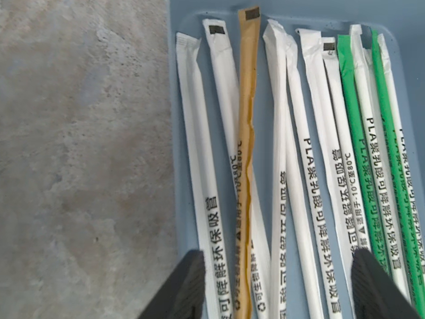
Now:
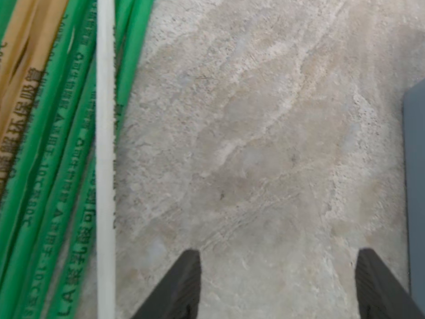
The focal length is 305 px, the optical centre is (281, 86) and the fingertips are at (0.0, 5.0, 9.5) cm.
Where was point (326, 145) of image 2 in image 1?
[50, 101]
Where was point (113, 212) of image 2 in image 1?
out of view
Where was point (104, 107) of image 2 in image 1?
out of view
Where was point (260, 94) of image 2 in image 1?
out of view
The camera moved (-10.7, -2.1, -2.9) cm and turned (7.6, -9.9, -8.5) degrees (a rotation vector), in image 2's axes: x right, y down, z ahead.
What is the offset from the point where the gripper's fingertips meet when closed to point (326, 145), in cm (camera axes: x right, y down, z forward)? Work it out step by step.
In image 1: (50, 101)
Lens distortion: small
Corrected for the turn = (50, 101) rotated by (-7.6, 9.9, 8.5) degrees = (120, 111)
Shift in x = 120 - 326 = -206 px
Pixels from centre = 120 - 281 = -161 px
Depth = (focal length × move right - pixels from centre × move ahead) / shift = (305 × (-10.7) - (-161) × (-2.9)) / (-206) = (-3263.5 - 466.9) / (-206) = -3730.4 / (-206) = 18.1 cm
Right of the camera ≈ 2.6 cm
Down from the camera ≈ 3.3 cm
Offset = (right, down, depth) - fingertips = (2.6, 3.3, 18.1) - (0.0, 5.0, 9.5) = (2.6, -1.7, 8.6) cm
Would closing now pinch that exact spot? no
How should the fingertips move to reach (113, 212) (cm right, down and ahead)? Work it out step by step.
In image 1: out of view, so can't triangulate
Depth ≈ 13.7 cm
Right of the camera ≈ -7.5 cm
Down from the camera ≈ 5.3 cm
Offset = (right, down, depth) - fingertips = (-7.5, 5.3, 13.7) - (0.0, 5.0, 9.5) = (-7.5, 0.3, 4.2) cm
Would closing now pinch that exact spot? no
